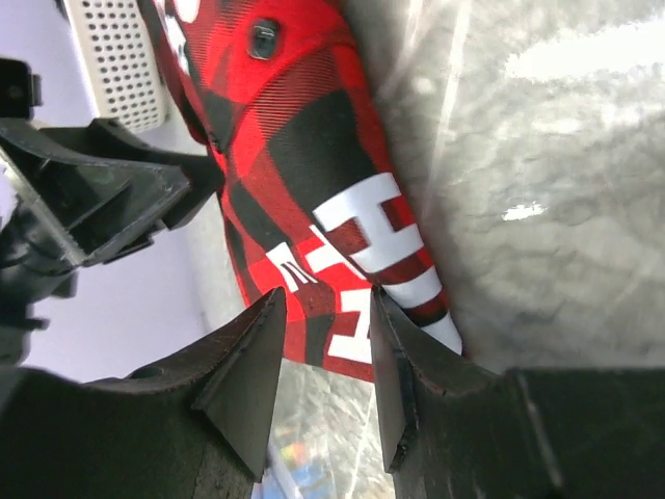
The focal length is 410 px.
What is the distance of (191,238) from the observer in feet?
2.32

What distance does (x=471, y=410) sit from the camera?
1.69 inches

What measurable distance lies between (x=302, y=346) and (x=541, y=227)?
143mm

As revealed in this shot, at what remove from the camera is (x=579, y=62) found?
0.08 metres

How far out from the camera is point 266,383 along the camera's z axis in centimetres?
11.5

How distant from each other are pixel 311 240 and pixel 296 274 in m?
0.03

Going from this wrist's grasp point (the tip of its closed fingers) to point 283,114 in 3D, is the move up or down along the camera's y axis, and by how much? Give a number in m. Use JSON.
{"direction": "up", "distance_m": 0.062}

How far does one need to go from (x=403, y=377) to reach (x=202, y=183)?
24.7cm

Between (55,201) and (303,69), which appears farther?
(55,201)

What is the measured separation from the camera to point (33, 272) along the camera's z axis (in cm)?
30.0

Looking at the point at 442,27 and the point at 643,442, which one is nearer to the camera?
the point at 643,442

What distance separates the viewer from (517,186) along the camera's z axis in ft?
0.33

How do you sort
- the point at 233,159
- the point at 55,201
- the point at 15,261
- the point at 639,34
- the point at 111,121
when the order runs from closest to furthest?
the point at 639,34, the point at 233,159, the point at 55,201, the point at 15,261, the point at 111,121

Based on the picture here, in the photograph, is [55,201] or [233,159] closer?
[233,159]

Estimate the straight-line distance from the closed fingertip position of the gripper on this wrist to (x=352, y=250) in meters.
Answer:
0.03

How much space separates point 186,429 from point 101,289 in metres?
0.82

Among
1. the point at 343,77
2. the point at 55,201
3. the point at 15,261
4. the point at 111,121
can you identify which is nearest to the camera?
the point at 343,77

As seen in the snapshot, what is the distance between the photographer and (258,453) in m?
0.10

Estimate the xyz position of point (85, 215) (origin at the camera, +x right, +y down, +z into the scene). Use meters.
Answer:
(-0.153, -0.019, 0.242)

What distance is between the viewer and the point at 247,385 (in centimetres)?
9.3

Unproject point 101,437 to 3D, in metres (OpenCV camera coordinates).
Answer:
(-0.026, 0.020, 0.043)

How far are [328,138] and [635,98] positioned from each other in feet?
0.26

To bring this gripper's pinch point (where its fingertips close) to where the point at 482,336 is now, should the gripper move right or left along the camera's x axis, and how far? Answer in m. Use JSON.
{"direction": "right", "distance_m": 0.049}

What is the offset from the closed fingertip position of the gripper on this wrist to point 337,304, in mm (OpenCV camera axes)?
(4, 6, 28)

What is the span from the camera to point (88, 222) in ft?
0.80

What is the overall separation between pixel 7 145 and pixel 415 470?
27.7 centimetres

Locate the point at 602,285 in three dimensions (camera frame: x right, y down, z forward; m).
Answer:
(0.057, 0.008, 0.088)
